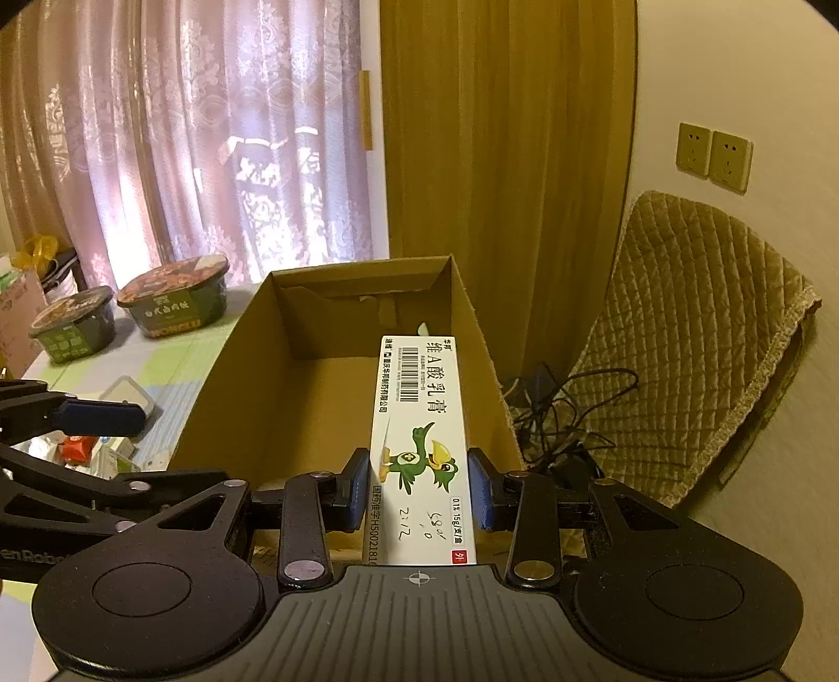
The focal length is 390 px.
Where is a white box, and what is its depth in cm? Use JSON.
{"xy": [418, 522], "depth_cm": 11.6}
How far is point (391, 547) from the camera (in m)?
0.11
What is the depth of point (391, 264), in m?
0.42
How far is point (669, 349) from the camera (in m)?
0.55
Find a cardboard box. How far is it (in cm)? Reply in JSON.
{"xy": [283, 406], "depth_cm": 42.0}
